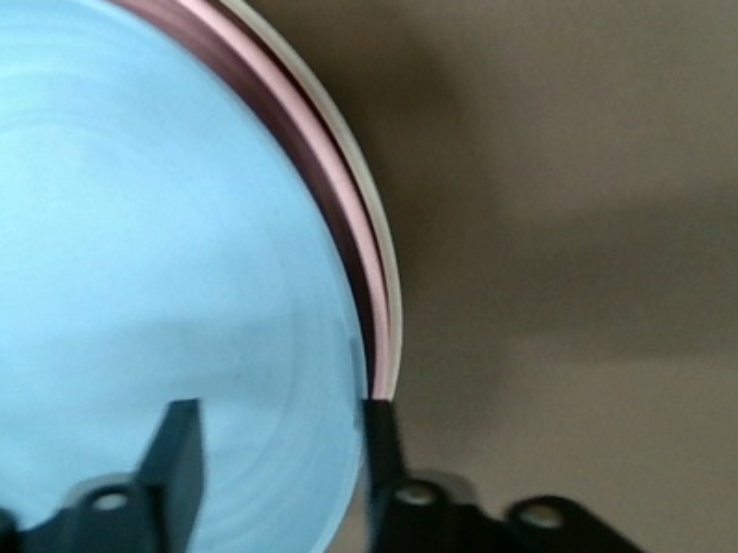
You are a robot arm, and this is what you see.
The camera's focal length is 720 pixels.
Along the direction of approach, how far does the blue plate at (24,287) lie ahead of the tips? 5.6 centimetres.
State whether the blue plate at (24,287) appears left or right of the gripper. Left.
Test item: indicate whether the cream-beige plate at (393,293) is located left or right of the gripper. Right.
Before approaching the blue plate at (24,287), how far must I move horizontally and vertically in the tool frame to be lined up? Left: 8.0 centimetres, up: 2.0 centimetres.
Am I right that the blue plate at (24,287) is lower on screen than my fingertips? No.
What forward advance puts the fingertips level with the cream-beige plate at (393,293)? 1.2 centimetres.
